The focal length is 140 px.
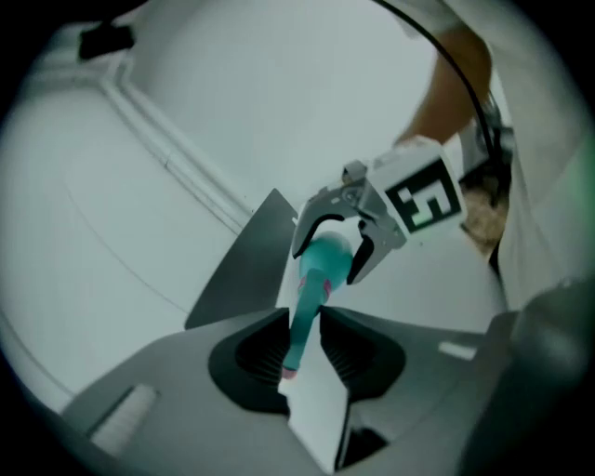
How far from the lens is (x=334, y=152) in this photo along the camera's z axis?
0.77 metres

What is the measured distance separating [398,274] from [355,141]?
0.80 meters

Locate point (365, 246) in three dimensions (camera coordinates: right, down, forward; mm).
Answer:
(89, 12, 178)

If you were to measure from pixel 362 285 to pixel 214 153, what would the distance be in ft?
3.52

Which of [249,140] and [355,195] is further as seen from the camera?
[249,140]

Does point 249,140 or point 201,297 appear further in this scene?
point 249,140

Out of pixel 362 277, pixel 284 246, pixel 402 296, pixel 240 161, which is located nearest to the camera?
pixel 362 277

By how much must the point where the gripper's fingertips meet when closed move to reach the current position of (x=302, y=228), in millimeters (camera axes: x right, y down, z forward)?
(-4, -65, 68)

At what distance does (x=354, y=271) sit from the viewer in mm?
188

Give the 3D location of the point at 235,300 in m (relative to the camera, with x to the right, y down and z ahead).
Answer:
(-0.182, 0.180, 0.361)

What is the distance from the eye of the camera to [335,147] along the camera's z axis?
751 mm

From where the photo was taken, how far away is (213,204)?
69.0cm

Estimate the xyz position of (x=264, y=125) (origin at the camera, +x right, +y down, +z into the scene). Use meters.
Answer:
(-0.204, -0.656, 0.676)

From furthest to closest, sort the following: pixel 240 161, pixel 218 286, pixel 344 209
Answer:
1. pixel 240 161
2. pixel 218 286
3. pixel 344 209

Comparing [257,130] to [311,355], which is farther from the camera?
[257,130]

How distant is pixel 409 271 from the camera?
0.30 meters

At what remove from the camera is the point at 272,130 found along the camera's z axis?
696 mm

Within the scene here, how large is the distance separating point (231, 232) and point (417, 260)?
86.8cm

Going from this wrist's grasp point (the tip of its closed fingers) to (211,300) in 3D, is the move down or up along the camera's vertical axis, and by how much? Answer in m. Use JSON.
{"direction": "down", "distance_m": 0.107}

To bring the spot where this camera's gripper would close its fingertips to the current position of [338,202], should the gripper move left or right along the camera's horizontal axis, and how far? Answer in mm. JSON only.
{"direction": "right", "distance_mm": 37}

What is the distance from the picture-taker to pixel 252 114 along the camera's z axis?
0.64 metres

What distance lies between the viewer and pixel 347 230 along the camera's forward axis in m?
0.53

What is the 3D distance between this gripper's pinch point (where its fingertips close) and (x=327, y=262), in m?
0.07

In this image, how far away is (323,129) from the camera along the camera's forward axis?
0.69 meters

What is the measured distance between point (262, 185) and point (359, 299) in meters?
0.86

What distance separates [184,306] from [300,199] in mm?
879

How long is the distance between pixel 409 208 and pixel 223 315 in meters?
0.43
